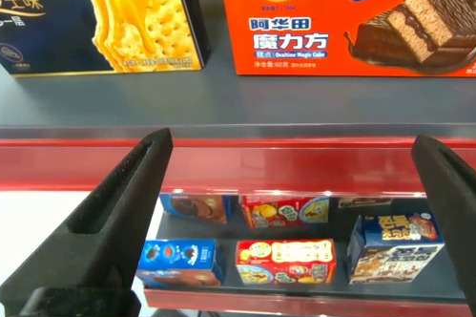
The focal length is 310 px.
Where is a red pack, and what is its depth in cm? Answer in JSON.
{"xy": [284, 262], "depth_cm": 46.6}
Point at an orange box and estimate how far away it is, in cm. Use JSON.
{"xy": [391, 31], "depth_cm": 20.3}
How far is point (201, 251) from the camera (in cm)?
47.0
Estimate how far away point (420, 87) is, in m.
0.221
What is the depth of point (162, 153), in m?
0.120
